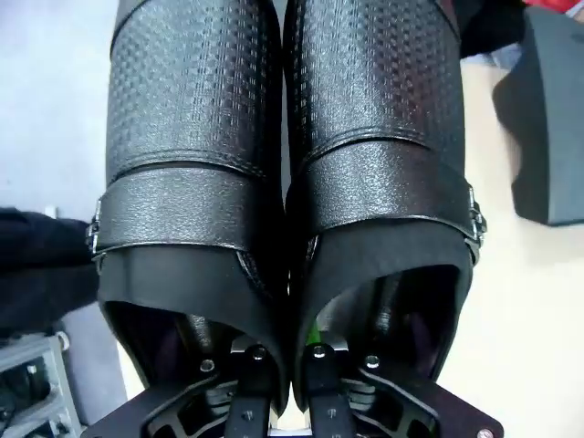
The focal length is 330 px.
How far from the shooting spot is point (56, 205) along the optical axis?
128.0 centimetres

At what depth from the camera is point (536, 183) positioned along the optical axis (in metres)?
0.295

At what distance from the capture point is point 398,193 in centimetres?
9.1

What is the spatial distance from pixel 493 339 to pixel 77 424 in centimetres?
172.3

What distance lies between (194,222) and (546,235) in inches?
16.98

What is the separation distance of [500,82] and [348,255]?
1.262 ft

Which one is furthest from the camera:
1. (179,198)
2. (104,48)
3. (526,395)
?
(104,48)

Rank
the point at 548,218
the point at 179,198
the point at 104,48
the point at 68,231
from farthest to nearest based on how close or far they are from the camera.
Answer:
the point at 104,48 → the point at 68,231 → the point at 548,218 → the point at 179,198

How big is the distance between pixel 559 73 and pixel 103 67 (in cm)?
172.1

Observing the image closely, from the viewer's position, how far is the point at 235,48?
3.85 inches

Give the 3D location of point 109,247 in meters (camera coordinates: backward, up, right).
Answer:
(-0.089, -0.007, -0.055)

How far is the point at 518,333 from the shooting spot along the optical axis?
329 mm

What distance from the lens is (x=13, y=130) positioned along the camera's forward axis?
1316 millimetres

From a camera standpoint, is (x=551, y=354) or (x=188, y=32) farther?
(x=551, y=354)

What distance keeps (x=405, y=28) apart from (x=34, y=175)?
1801 mm

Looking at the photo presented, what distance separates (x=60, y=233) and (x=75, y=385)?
855 mm

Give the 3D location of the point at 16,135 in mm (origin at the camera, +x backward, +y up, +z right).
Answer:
(-1313, 484, -1504)

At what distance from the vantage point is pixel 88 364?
49.95 inches

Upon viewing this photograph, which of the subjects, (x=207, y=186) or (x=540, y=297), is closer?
(x=207, y=186)

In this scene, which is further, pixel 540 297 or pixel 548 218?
pixel 540 297

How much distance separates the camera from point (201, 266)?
8.7 centimetres

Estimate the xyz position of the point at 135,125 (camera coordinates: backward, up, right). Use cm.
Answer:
(-9.6, 3.2, -5.0)

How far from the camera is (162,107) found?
3.73 inches
